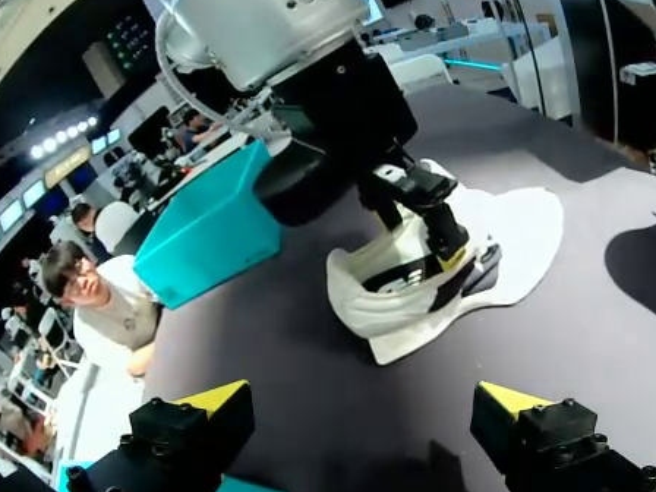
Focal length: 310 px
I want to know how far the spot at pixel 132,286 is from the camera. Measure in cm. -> 111.5 centimeters
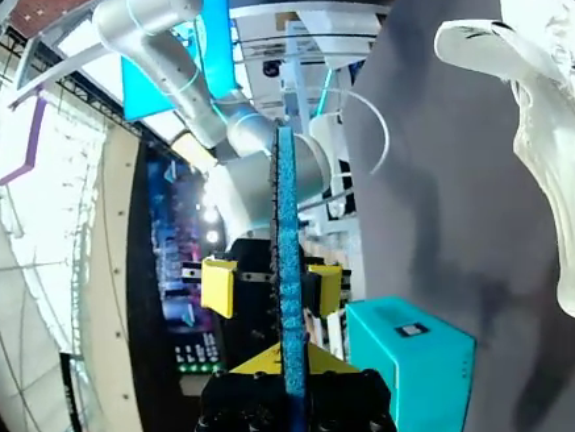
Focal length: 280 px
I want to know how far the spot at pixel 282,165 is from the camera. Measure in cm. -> 10.0 centimeters
